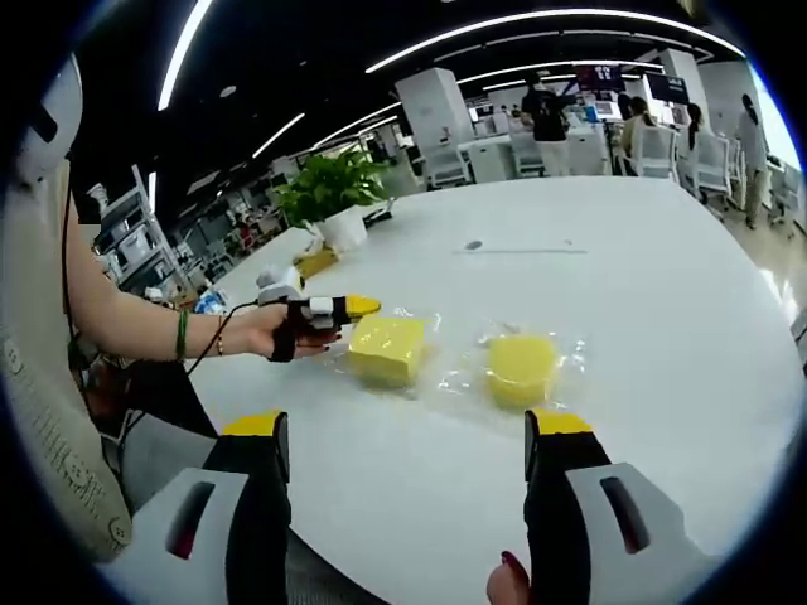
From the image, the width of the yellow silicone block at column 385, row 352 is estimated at 0.090 m.
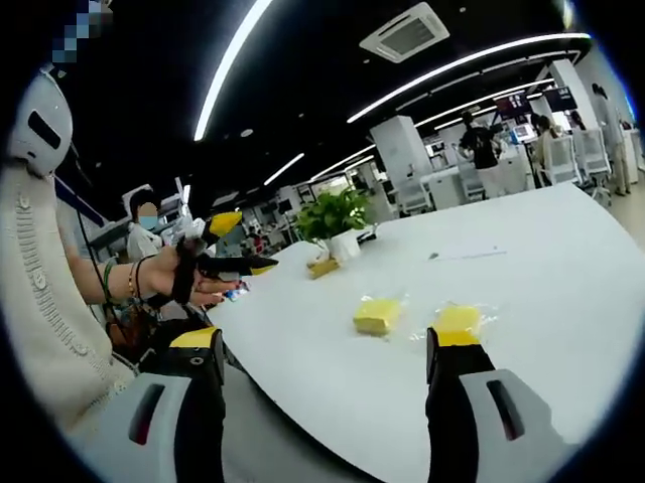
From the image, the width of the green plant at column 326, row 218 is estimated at 0.190 m.
